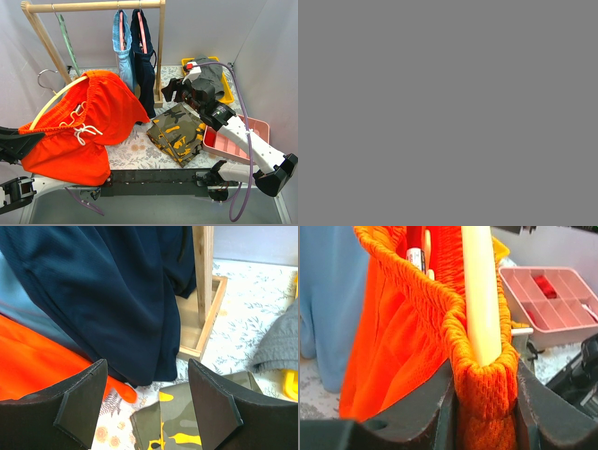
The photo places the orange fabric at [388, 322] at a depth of 21.5 cm.
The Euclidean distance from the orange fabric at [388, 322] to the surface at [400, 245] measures 4.7 cm.
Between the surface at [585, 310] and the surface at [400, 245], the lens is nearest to the surface at [400, 245].
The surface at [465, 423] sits 10.3 cm from the camera.
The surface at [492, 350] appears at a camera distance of 11.3 cm.
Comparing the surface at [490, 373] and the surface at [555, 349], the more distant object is the surface at [555, 349].
